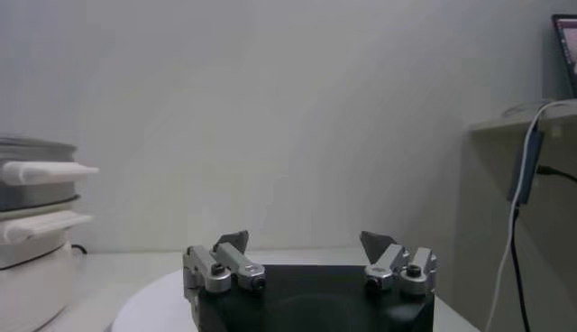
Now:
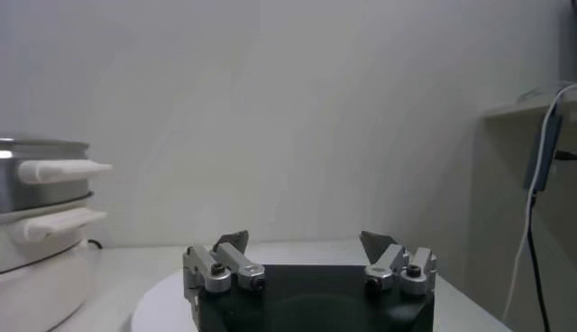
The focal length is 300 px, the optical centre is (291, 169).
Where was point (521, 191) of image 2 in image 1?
[505, 203]
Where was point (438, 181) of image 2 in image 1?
[426, 192]
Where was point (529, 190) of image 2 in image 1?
[512, 203]
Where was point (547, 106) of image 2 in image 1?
[530, 122]
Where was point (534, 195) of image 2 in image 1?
[517, 207]
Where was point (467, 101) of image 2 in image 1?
[454, 115]
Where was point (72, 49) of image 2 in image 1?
[64, 50]
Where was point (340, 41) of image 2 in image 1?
[332, 53]
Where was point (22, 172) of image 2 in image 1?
[6, 173]
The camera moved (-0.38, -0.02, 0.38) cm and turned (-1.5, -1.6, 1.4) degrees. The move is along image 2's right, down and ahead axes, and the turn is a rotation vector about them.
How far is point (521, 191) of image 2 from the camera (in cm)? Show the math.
Same point in image 1: (505, 203)
Lens distortion: small
Corrected for the turn = (505, 203) rotated by (1.5, 1.6, -1.4) degrees = (518, 190)
Parallax in x = 518 − 521 = -3 px, too small to triangulate
Estimated depth ≈ 76.4 cm
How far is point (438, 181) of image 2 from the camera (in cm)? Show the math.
Same point in image 1: (426, 192)
Lens distortion: small
Corrected for the turn = (426, 192) rotated by (1.5, 1.6, -1.4) degrees = (436, 181)
Parallax in x = 436 − 438 = -2 px, too small to triangulate
Estimated depth ≈ 73.4 cm
